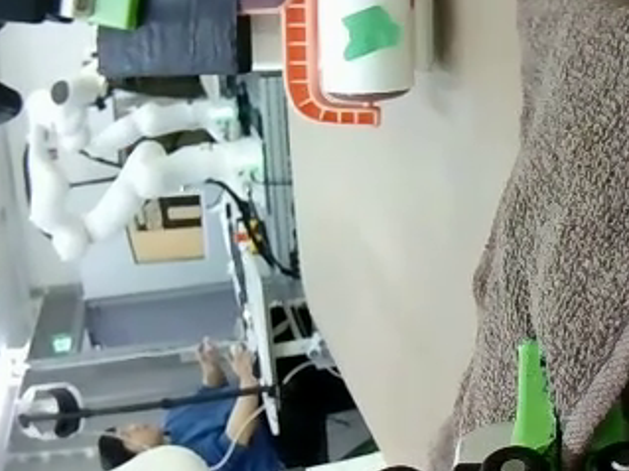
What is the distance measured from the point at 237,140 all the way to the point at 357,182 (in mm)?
1682

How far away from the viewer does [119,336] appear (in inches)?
219.08

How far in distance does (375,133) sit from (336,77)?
15.4cm

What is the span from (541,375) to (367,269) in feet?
1.351

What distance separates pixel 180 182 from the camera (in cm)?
208.4

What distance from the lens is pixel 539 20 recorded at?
173 millimetres

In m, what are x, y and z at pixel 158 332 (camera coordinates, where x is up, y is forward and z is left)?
(-0.765, 5.591, 1.238)

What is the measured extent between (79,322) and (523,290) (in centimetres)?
584.1

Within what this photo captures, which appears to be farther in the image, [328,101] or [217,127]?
[217,127]

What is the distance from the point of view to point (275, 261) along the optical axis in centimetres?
226.4

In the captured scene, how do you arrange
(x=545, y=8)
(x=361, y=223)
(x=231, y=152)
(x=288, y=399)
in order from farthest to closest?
(x=288, y=399)
(x=231, y=152)
(x=361, y=223)
(x=545, y=8)

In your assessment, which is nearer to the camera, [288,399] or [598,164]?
[598,164]

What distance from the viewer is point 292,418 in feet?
8.692

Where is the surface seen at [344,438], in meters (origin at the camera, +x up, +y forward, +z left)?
(-0.875, 3.026, -0.110)

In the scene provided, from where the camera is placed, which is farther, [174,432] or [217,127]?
[174,432]

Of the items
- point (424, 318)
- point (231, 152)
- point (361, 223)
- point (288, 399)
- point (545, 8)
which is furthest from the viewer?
point (288, 399)

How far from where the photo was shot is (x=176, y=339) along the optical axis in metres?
5.504

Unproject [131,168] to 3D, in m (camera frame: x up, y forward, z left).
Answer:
(0.186, 2.038, 0.534)

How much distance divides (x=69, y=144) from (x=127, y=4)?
1.683 m

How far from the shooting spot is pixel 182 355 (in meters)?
5.312

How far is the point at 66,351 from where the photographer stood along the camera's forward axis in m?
5.414

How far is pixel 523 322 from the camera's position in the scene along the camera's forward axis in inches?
6.44

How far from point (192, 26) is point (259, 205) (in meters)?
1.842
